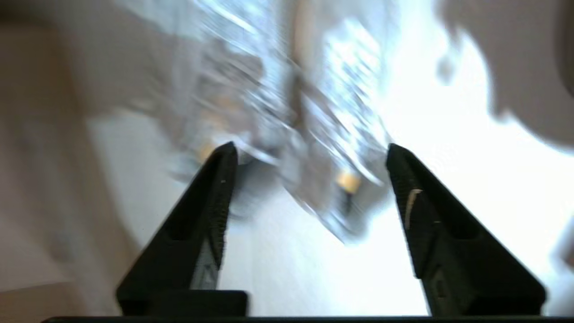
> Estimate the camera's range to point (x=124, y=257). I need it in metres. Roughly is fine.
0.37 m
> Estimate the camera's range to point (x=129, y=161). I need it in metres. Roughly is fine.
0.31 m
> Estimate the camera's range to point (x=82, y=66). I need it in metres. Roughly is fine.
0.26 m
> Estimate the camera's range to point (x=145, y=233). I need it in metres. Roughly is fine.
0.36 m
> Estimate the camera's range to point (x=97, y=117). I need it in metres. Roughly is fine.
0.28 m
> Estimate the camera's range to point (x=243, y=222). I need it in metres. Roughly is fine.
0.40 m
